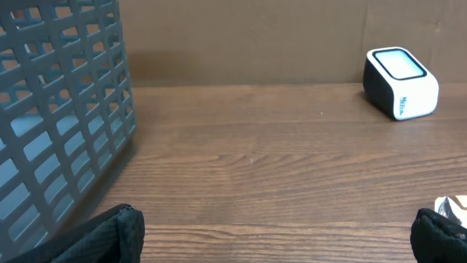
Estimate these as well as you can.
remaining fingertip advance to the grey slatted basket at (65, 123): 16.1 cm.
end effector lateral offset to the grey slatted basket: Left 19.4 cm.
